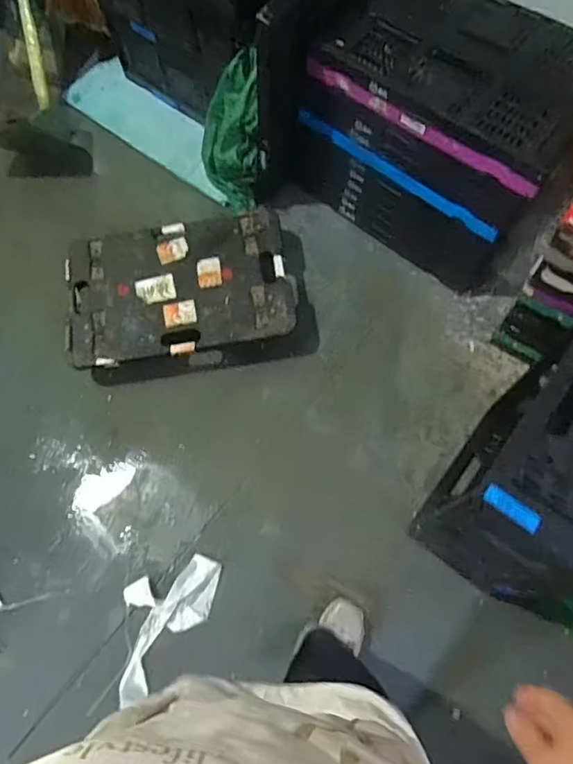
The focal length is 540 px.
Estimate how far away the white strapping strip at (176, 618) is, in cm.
125.0
